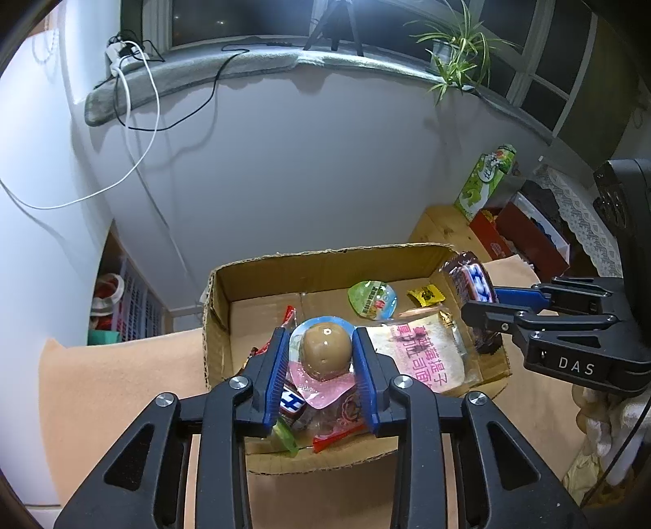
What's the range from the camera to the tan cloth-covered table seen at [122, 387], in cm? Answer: It's 17.4 cm away.
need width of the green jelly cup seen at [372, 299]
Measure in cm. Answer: 5.0 cm or so.
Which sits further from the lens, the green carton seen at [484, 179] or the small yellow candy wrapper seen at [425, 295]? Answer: The farther one is the green carton.
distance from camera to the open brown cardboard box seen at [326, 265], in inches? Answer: That's 9.3 in.
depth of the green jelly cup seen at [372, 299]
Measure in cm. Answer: I'd say 24.7 cm.
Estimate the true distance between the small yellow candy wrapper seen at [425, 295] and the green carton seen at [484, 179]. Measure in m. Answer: They're about 0.687 m apart.
